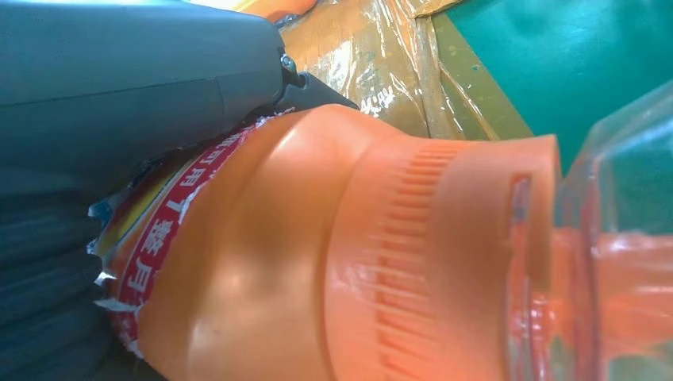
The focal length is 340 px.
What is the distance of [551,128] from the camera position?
5.98 inches

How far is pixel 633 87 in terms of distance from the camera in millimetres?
144

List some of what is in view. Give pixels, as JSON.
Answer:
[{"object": "bottle", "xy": [333, 254]}]
